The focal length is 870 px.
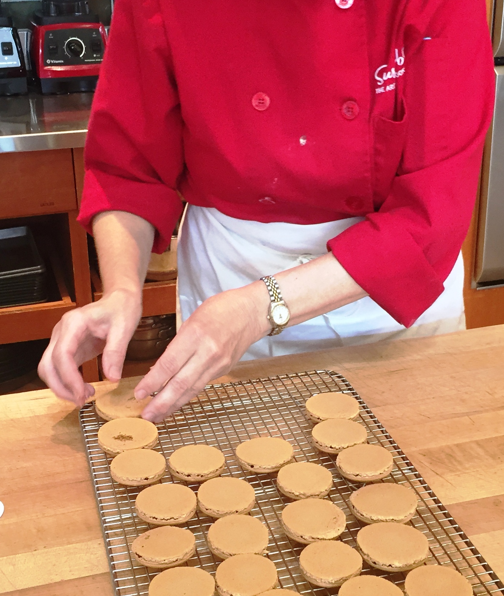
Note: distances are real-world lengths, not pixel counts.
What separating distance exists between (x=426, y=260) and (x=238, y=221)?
13.1 inches

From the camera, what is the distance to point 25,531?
2.86ft

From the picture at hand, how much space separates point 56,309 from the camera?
2.11 metres

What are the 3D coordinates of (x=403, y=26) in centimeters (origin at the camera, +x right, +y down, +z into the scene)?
(19, -35, 109)

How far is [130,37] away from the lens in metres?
1.16

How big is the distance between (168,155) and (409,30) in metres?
0.38

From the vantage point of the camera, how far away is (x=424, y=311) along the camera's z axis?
1.19 meters

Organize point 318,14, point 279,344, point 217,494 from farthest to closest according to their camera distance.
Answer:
point 279,344
point 318,14
point 217,494

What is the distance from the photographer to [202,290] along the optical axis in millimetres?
1434

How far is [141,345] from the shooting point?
7.71 ft

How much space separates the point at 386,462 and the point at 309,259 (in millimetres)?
434

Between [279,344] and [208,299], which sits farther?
[279,344]

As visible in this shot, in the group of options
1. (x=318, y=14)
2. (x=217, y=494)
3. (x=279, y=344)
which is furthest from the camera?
(x=279, y=344)

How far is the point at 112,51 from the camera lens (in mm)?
1187

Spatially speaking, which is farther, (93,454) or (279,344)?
(279,344)

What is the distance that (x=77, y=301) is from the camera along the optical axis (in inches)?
83.4

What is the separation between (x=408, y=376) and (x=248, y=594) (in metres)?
0.42

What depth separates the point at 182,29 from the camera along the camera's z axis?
1133 millimetres

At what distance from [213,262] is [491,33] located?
1040 millimetres

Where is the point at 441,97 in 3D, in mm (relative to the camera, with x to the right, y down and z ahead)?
(237, -251, 1070)

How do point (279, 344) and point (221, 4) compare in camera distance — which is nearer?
point (221, 4)

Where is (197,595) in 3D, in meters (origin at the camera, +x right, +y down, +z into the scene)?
(-0.05, 0.26, 0.78)

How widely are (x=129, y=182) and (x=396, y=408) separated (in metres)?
0.48
